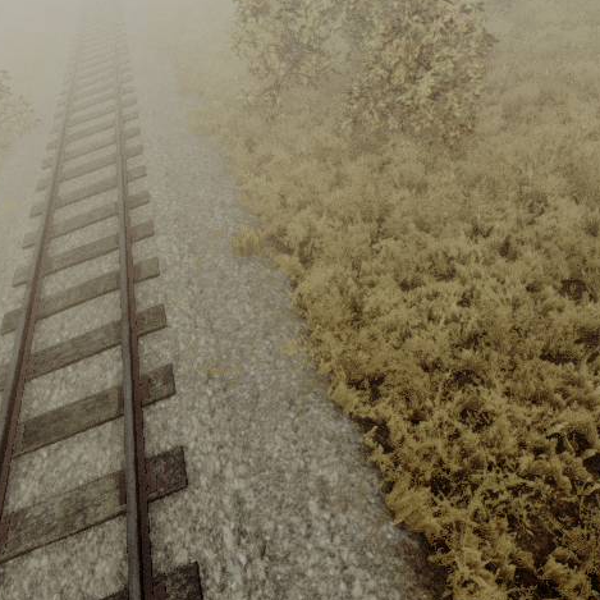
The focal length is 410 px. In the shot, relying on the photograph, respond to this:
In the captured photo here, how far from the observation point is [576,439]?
454 centimetres

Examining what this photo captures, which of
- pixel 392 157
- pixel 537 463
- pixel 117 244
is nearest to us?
pixel 537 463

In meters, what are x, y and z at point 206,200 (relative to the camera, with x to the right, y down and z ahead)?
(-1.75, -1.88, 7.36)

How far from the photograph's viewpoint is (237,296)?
577 centimetres

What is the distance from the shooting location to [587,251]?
17.0ft

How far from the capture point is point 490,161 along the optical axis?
692 centimetres

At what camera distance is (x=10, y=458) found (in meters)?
4.57

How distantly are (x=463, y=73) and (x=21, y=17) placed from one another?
100 feet

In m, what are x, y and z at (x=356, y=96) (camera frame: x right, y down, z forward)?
(1.01, -3.72, 7.19)

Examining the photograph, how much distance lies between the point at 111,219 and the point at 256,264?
3192mm

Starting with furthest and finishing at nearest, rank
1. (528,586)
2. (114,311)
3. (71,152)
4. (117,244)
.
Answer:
1. (71,152)
2. (117,244)
3. (114,311)
4. (528,586)

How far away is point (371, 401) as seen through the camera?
503 centimetres

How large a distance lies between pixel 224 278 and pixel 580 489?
4635 millimetres

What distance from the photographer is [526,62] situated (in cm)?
820

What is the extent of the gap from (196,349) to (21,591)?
2.71m

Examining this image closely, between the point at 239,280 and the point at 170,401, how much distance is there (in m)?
1.97

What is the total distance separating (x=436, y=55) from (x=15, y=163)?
34.2 ft

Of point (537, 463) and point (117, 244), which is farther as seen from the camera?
point (117, 244)

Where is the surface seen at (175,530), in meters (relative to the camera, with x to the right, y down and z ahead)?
(-1.16, 2.09, 3.93)

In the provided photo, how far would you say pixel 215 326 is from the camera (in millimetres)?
5497

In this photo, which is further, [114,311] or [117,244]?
[117,244]

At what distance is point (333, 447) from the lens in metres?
4.37

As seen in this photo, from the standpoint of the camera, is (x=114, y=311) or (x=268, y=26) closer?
(x=114, y=311)
